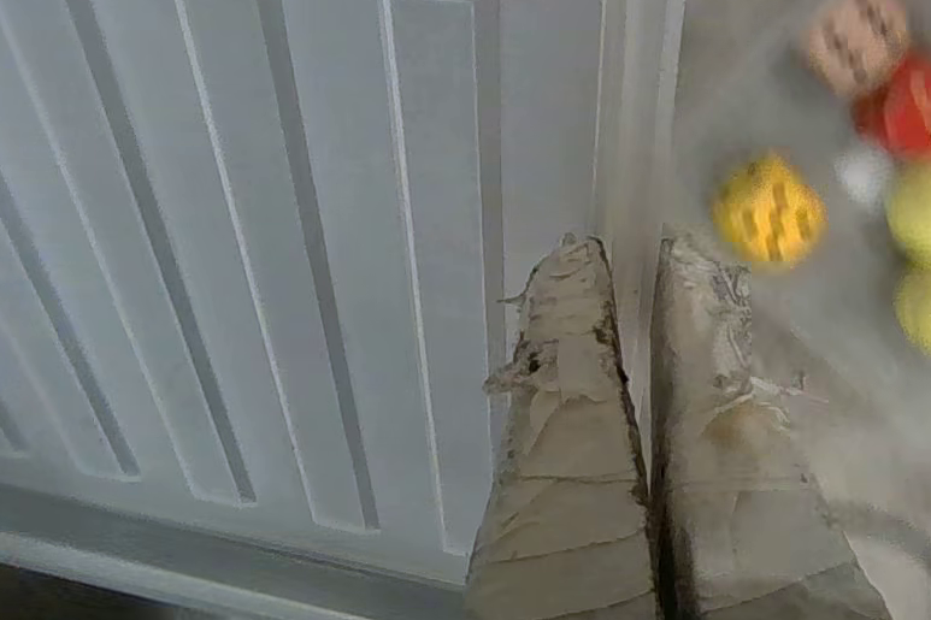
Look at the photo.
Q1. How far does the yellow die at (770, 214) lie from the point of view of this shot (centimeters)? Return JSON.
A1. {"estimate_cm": 43.5}

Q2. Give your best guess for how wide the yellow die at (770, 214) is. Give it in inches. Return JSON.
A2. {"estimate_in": 2.4}

